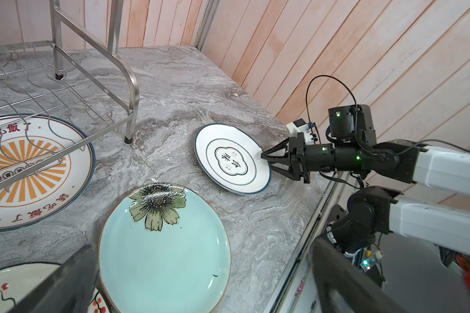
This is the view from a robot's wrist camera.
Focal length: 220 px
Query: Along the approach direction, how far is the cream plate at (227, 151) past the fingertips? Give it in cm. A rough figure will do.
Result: approximately 39 cm
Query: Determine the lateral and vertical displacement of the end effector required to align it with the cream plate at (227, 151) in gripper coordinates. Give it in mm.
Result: right 58 mm; down 200 mm
